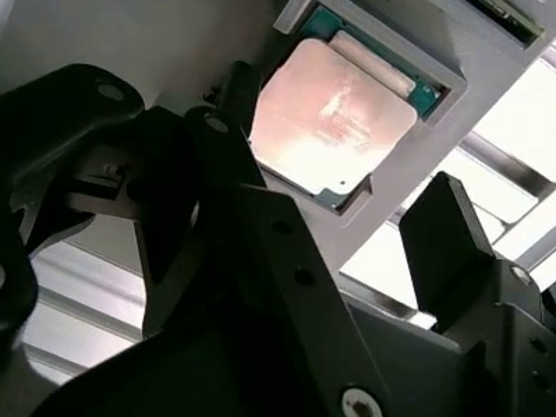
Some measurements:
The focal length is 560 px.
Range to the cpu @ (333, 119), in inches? Approx. 6.4in.
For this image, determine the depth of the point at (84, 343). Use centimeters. Approx. 26.3cm.
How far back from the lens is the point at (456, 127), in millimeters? Approx. 179mm.
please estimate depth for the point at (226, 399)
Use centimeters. Approx. 6.8cm.
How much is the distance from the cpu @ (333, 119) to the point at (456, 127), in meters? Approx. 0.045m.
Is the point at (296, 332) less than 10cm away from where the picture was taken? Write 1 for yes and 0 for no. 1
